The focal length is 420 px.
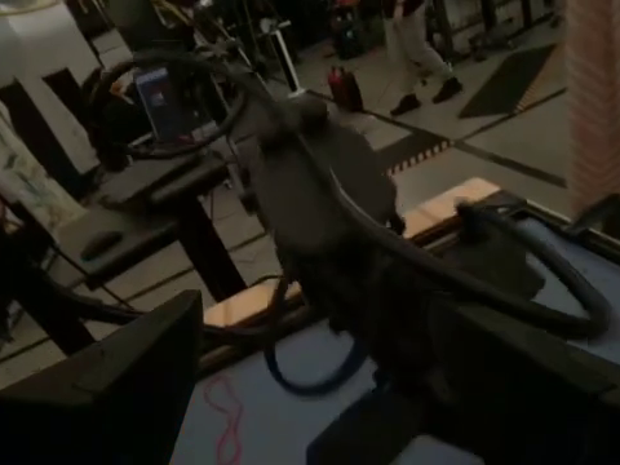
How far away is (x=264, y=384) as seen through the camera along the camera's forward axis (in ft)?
2.04

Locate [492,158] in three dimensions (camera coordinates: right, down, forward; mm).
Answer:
(1131, -461, 2705)

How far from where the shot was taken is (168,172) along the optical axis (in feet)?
3.87

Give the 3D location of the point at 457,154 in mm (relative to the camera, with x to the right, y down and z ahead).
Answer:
(991, -526, 2921)

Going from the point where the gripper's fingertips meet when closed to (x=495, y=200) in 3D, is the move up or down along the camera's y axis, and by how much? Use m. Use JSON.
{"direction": "up", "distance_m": 0.076}

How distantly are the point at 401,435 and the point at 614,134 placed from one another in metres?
1.98

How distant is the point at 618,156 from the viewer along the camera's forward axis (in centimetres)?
178.3

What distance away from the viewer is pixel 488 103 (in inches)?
134.06

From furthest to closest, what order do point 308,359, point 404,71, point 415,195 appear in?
point 404,71 > point 415,195 > point 308,359

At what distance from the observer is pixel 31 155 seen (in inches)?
177.90

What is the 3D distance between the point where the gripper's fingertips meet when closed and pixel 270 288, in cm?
72.0

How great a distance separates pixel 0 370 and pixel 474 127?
3.67 meters

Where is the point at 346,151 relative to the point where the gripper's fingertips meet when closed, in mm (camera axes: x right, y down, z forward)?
(14, -57, 91)

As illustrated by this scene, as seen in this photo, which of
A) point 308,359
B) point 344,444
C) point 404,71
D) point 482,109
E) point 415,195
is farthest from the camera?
point 404,71

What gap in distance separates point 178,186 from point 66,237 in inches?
19.88

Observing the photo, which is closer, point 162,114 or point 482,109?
point 162,114

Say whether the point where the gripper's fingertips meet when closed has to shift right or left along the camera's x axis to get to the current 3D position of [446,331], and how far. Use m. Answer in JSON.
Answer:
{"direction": "right", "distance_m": 0.029}

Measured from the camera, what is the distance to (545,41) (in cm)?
406.2

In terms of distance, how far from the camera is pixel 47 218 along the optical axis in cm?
429.3

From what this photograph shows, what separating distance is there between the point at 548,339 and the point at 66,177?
591.9 cm

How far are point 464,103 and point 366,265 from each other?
3706 mm

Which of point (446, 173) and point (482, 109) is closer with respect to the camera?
point (446, 173)

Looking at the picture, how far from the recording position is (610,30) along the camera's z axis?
1.53 metres

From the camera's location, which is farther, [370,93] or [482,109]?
[370,93]

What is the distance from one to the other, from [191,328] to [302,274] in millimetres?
142

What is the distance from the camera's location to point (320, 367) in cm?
61.3

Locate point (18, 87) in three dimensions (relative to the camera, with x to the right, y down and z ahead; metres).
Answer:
(-3.417, -1.706, 4.709)
